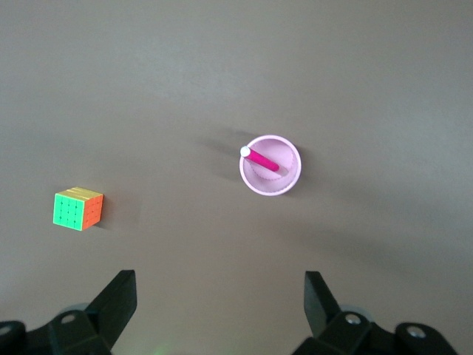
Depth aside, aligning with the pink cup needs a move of 0.056 m to the right and 0.031 m up.
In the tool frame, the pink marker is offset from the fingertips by 0.022 m to the right, 0.081 m up and 0.249 m forward.
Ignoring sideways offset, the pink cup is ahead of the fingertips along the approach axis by 0.338 m.
